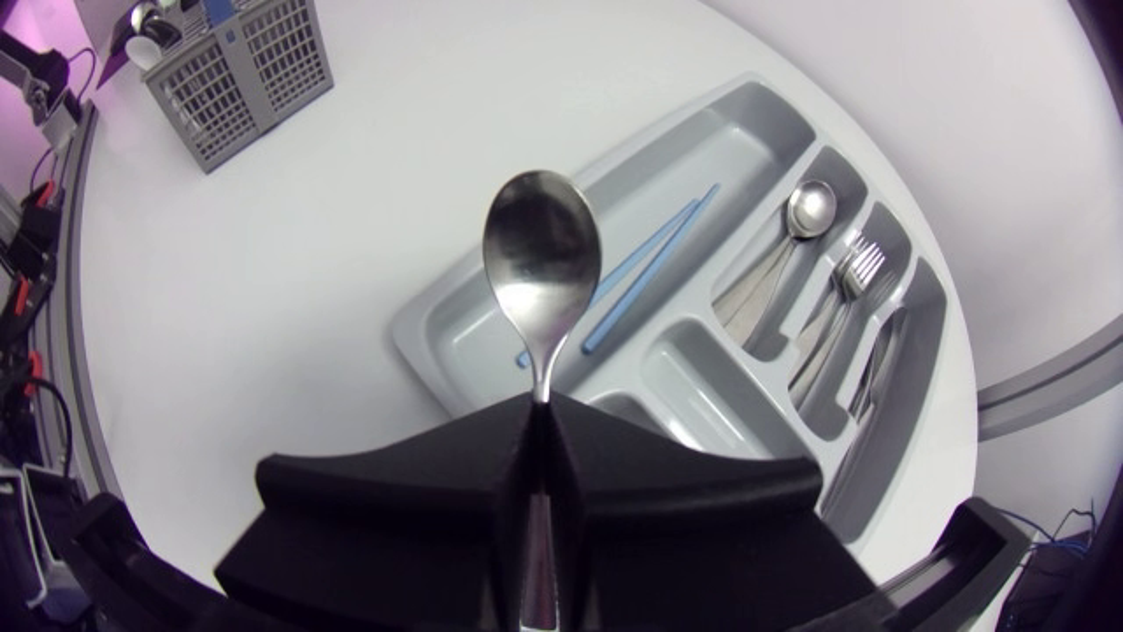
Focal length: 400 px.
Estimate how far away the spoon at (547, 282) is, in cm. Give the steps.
Real size ≈ 2.7 cm
Edges: (497, 301), (600, 264)
Size in the image = √((600 − 497)² + (301 − 264)²) = 109 px
Distance from the camera = focal length × real size / size in the image = 400 × 2.7 / 109 = 9.9 cm
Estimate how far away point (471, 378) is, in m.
0.207
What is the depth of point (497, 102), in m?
0.296
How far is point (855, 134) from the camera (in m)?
0.387
